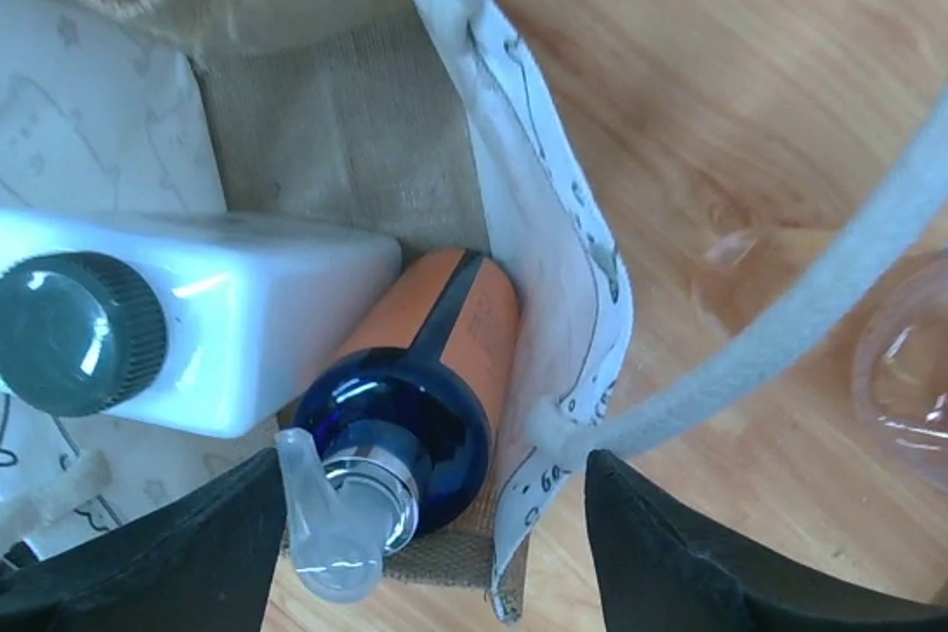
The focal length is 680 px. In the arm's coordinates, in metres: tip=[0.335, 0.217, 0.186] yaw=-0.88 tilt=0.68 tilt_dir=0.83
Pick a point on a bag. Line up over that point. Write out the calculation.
Bag: pixel (377, 99)
Where the gripper would land: (447, 438)
Gap right in the image ≈ -0.050 m
Gap up in the image ≈ 0.110 m
Image right, in the arm's axes = (cos(yaw), sin(yaw)) = (cos(-0.88), sin(-0.88)) = (0.637, -0.771)
Image up, in the arm's axes = (-sin(yaw), cos(yaw)) = (0.771, 0.637)
Move = gap right · image right + gap up · image up = -0.050 · (0.637, -0.771) + 0.110 · (0.771, 0.637) = (0.053, 0.109) m
Goal = tip + move = (0.335, 0.217) + (0.053, 0.109) = (0.388, 0.326) m
Distance to move = √(0.053² + 0.109²) = 0.121 m
Already lined up (within 0.02 m)? 0.121 ≥ 0.02, so no
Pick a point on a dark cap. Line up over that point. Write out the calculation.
Dark cap: pixel (77, 330)
Where the gripper would land: (447, 438)
Gap right in the image ≈ -0.074 m
Gap up in the image ≈ 0.030 m
Image right, in the arm's axes = (cos(yaw), sin(yaw)) = (cos(-0.88), sin(-0.88)) = (0.637, -0.771)
Image up, in the arm's axes = (-sin(yaw), cos(yaw)) = (0.771, 0.637)
Move = gap right · image right + gap up · image up = -0.074 · (0.637, -0.771) + 0.030 · (0.771, 0.637) = (-0.024, 0.076) m
Goal = tip + move = (0.335, 0.217) + (-0.024, 0.076) = (0.311, 0.293) m
Distance to move = √((-0.024)² + 0.076²) = 0.080 m
Already lined up (within 0.02 m)? 0.080 ≥ 0.02, so no
